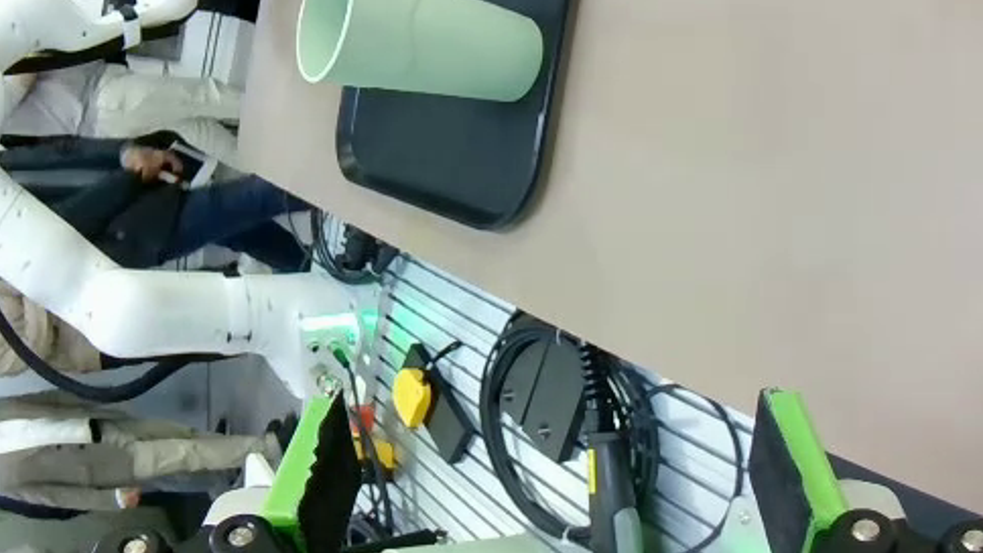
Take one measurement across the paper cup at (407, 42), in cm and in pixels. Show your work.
Physical size ≈ 17.2 cm
Edge pixels: (302, 8), (532, 84)
Size in the image = √((532 - 302)² + (84 - 8)²) = 242 px
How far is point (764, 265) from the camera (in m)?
0.377
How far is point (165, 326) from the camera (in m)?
0.846
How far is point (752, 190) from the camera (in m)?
0.386
